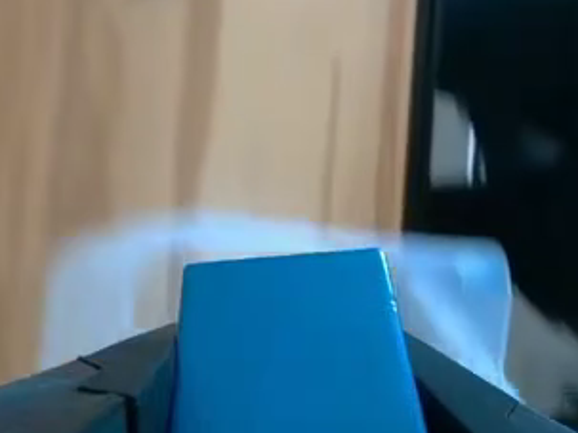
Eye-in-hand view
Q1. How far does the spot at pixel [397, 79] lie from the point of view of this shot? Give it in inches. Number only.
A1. 13.1

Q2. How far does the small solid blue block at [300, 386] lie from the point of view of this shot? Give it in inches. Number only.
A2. 3.0

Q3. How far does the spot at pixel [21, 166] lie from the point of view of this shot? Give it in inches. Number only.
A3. 7.5

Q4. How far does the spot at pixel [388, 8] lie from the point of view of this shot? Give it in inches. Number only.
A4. 12.8

